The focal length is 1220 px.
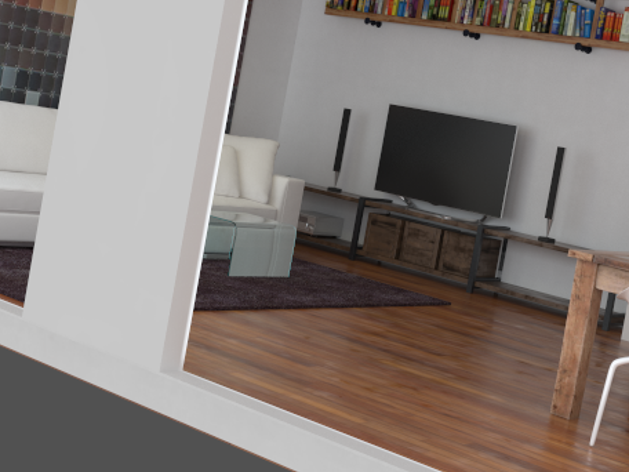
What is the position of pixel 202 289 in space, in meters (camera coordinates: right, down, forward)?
(-0.63, 0.30, 7.04)

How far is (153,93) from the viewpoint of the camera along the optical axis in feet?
14.3

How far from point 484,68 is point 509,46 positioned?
10.7 inches

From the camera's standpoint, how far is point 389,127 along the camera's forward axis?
9.73 m

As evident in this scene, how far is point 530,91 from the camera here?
910 cm

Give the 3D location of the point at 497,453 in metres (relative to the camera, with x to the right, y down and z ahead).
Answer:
(0.69, 0.81, 4.60)

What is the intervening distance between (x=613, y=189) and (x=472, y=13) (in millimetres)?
1795

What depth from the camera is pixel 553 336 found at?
7.62 metres

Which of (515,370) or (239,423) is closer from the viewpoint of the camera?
(239,423)

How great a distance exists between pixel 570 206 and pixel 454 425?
425cm

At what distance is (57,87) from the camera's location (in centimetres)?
898

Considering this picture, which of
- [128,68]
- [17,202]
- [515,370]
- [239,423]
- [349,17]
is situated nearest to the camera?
[239,423]

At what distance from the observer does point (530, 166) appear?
9076mm

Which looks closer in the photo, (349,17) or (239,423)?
(239,423)

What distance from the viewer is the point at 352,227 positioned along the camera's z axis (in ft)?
33.5

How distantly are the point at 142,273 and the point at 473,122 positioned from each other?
207 inches

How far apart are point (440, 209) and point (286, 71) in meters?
2.05

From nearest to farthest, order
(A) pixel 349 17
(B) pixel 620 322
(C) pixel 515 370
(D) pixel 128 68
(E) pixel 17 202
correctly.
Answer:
(D) pixel 128 68 → (C) pixel 515 370 → (E) pixel 17 202 → (B) pixel 620 322 → (A) pixel 349 17

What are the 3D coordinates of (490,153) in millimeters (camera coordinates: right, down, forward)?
(1318, -613, 9087)

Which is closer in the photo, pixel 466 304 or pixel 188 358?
pixel 188 358

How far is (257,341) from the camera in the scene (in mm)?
5934

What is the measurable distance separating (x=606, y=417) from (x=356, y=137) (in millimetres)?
5056

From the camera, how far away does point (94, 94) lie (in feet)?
15.0
